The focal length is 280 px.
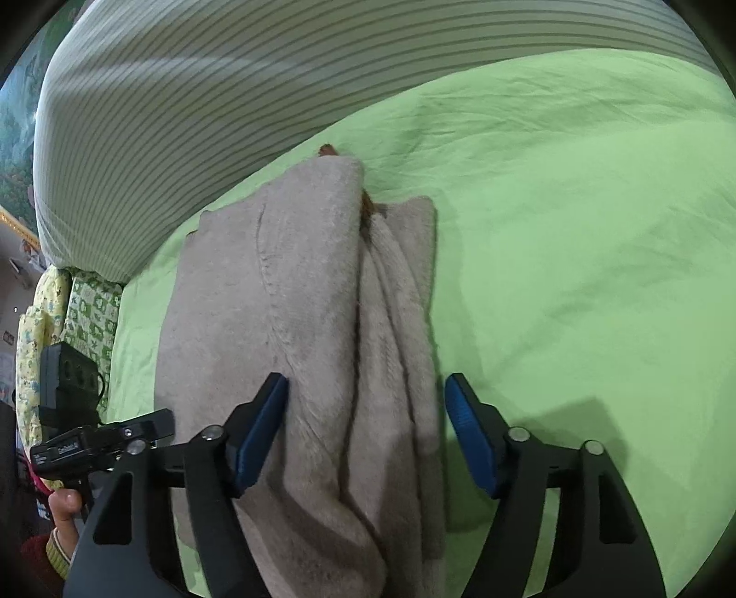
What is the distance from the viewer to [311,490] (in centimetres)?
9.1

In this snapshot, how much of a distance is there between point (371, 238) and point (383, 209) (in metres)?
0.02

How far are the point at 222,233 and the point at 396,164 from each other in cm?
12.6

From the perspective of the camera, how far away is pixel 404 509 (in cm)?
8.9

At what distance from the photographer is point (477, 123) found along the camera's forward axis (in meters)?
0.13

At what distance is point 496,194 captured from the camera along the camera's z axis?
120 millimetres

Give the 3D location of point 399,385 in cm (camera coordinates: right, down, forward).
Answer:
(1.4, 3.2, 10.8)

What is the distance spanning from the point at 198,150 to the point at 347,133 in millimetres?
138

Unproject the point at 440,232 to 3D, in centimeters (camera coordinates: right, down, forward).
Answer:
(3.7, -3.5, 13.1)

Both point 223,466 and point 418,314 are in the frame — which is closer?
point 223,466

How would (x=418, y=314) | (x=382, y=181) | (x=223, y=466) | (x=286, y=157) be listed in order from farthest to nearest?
(x=286, y=157), (x=382, y=181), (x=418, y=314), (x=223, y=466)

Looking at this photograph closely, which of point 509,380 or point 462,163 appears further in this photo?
point 462,163

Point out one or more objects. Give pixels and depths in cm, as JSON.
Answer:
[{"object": "striped grey-white duvet", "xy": [207, 93], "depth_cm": 14.3}, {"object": "sweater", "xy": [304, 300], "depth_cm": 12.1}]

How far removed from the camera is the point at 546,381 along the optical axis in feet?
0.28

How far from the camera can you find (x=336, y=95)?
157mm

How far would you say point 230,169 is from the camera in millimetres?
214

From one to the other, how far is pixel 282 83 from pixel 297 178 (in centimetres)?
8.2

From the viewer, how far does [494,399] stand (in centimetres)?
9.7
